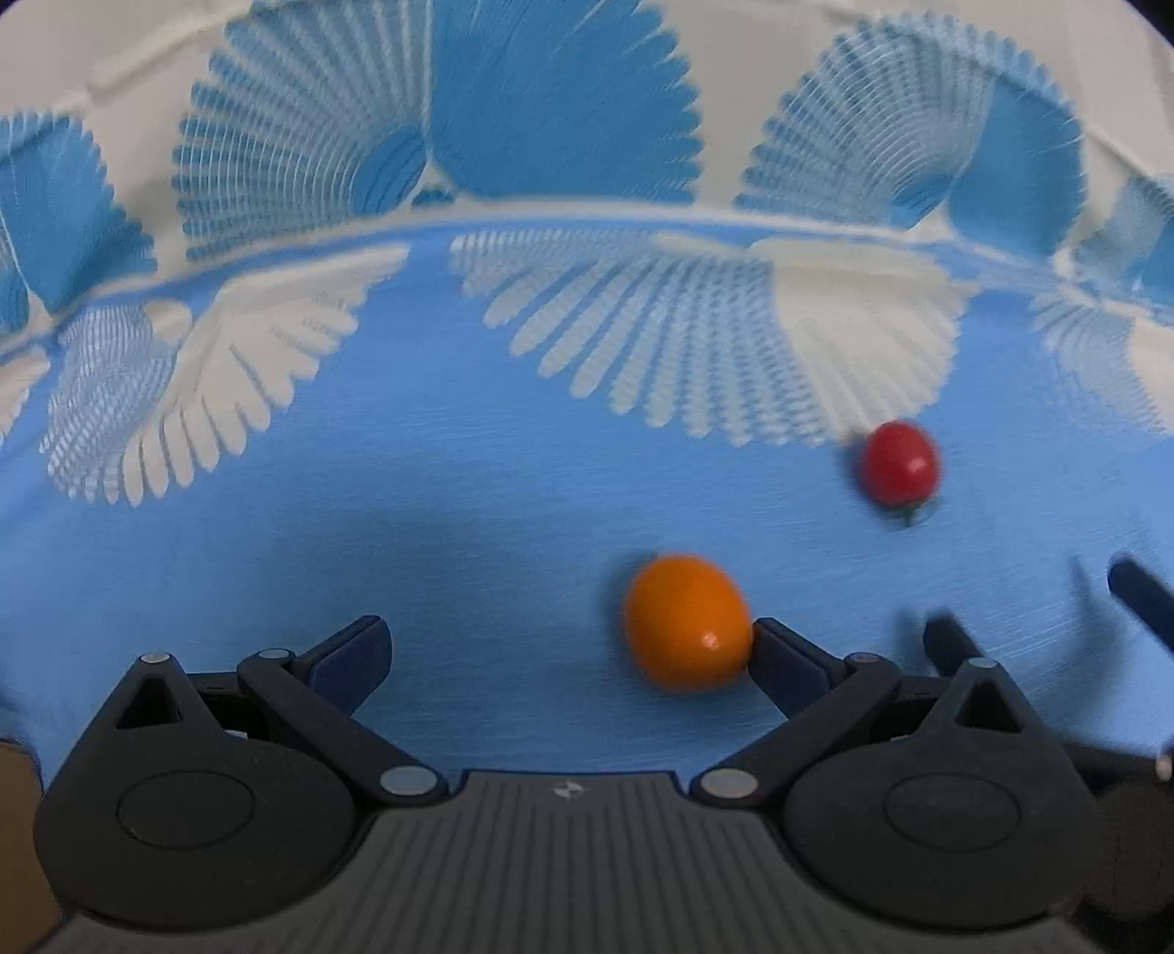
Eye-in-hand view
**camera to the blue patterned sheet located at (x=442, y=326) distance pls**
Its depth is about 21.9 centimeters.

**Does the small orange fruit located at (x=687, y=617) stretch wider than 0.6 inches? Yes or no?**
Yes.

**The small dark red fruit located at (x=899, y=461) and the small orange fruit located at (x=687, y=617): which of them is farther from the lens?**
My answer is the small dark red fruit.

